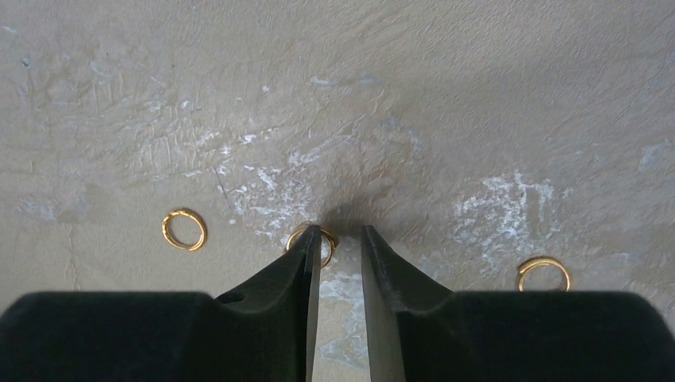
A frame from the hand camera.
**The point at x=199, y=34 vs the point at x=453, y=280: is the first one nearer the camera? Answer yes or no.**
Yes

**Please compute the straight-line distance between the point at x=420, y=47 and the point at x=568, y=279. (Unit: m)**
About 0.115m

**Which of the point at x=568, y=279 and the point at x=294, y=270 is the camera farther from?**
The point at x=568, y=279

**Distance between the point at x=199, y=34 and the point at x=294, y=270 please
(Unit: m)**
About 0.102m

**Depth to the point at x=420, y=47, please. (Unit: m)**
About 0.125m

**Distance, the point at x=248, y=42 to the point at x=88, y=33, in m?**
About 0.068m

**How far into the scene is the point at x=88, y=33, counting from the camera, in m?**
About 0.138m

